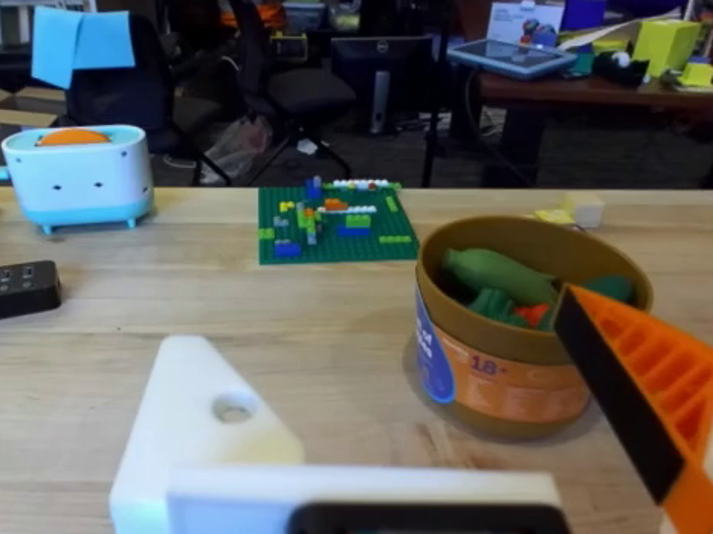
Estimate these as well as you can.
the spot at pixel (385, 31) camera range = 3.11 m
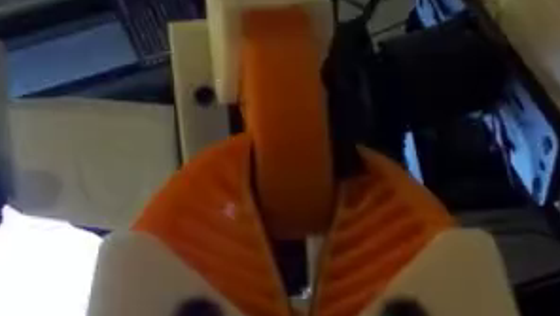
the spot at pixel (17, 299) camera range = 2.94 m
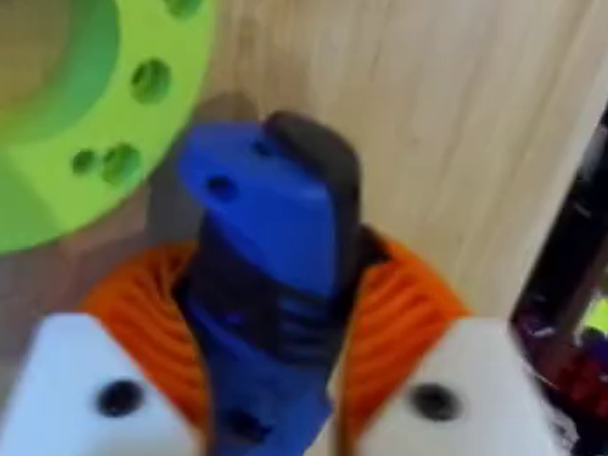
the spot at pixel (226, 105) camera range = 0.17 m
